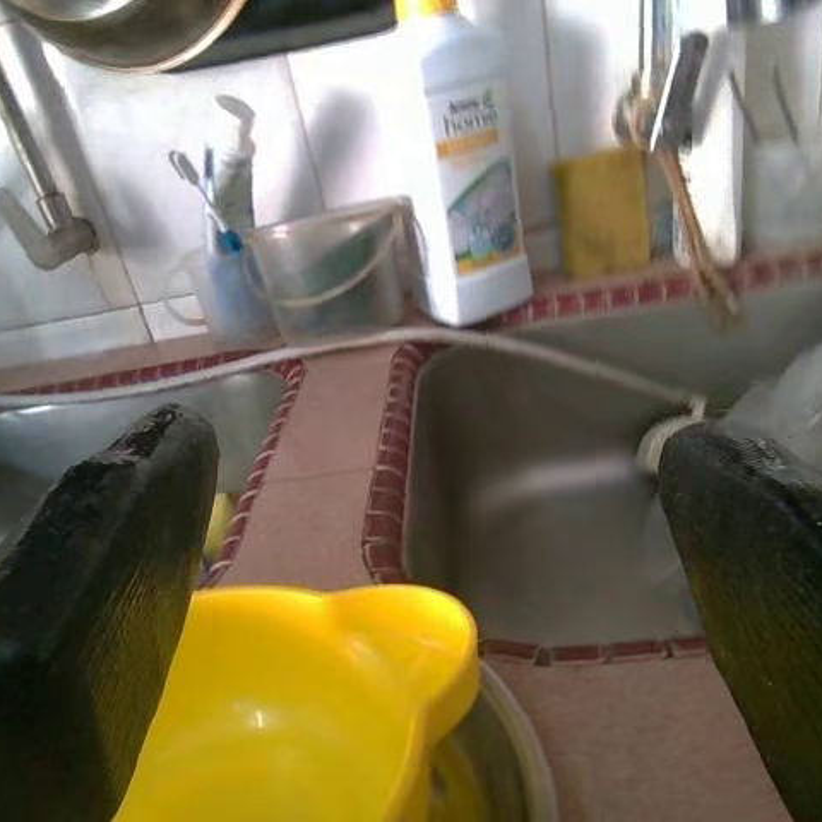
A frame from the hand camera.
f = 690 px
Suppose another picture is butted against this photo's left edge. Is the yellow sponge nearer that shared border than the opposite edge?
No
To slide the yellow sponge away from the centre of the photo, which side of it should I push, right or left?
Left
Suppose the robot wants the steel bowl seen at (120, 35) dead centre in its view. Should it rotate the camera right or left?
Left
